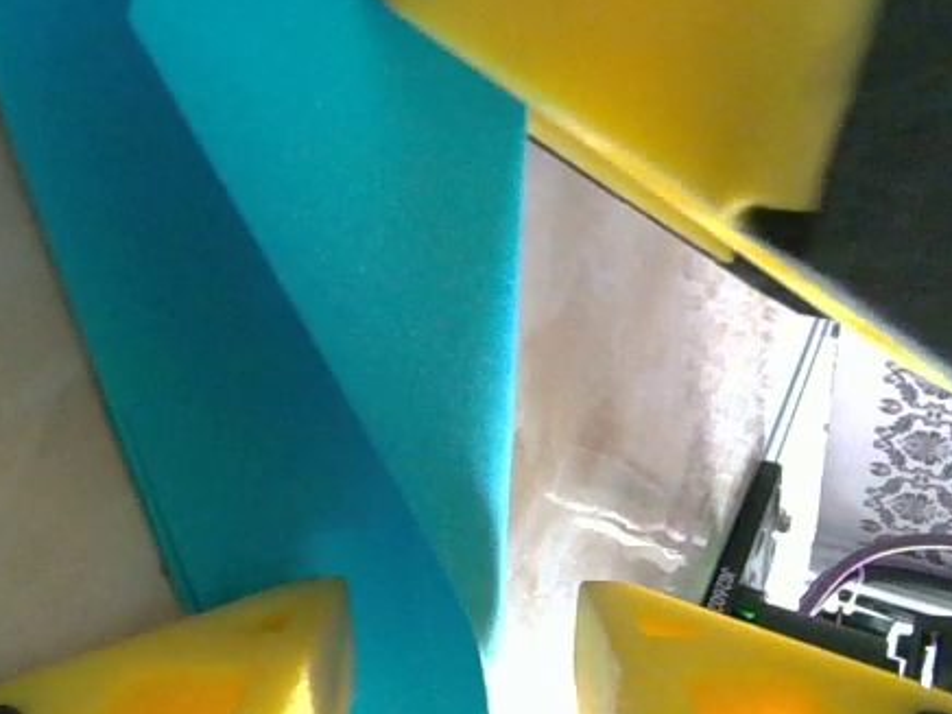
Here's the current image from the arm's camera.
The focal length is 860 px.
Operator: Looking at this frame, how far are the fingertips from the teal-blue paper at (265, 485), in centimetres? Roughly is fine. Just the number.
Robot: 3
Operator: Looking at this frame, how far are the fingertips from the teal paper at (367, 158), in centimetres? Roughly is fine. Just the number.
Robot: 5
